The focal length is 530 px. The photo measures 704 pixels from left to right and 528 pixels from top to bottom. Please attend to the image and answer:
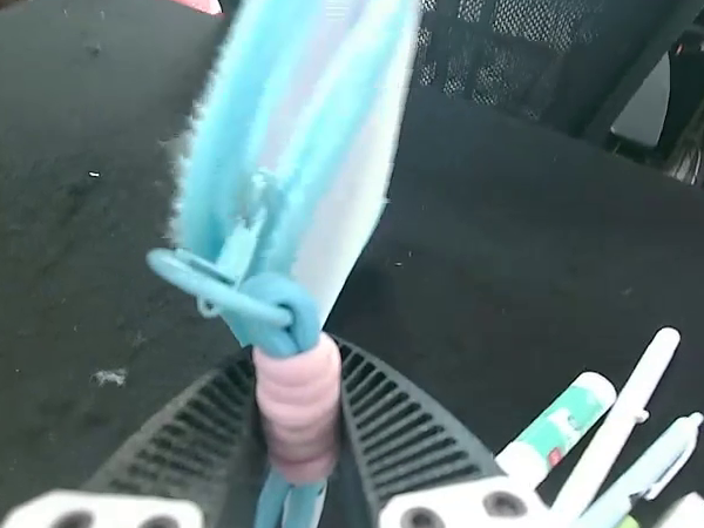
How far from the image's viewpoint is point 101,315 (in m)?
0.30

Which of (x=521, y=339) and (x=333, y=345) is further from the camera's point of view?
(x=521, y=339)

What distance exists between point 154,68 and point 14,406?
1.009 feet

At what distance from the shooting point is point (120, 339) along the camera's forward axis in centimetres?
28.8

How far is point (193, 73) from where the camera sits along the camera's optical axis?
1.480 ft

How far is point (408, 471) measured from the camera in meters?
0.09

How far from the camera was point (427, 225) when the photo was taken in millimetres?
344

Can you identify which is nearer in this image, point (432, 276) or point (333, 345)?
point (333, 345)

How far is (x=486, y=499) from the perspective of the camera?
0.264 feet

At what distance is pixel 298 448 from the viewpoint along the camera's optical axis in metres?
0.11

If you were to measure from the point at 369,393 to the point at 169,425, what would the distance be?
0.04 m

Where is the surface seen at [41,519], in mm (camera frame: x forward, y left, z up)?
(72, 42, -35)

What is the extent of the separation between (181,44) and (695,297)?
44.9 centimetres

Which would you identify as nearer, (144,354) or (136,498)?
(136,498)

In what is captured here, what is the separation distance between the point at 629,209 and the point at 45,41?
51.1cm

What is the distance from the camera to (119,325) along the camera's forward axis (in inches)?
11.54

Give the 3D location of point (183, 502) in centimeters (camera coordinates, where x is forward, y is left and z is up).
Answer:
(7.6, 2.4, -3.4)

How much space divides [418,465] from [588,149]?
36.3 cm

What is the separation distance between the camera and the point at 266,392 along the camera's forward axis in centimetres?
10.6

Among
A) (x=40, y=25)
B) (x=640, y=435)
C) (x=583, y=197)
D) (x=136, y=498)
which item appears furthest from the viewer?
(x=40, y=25)

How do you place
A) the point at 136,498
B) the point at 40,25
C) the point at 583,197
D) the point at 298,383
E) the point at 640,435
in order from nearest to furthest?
1. the point at 136,498
2. the point at 298,383
3. the point at 640,435
4. the point at 583,197
5. the point at 40,25

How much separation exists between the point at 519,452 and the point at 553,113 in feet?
1.18

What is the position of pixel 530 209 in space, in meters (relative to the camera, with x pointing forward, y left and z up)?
(0.354, -0.118, 0.036)
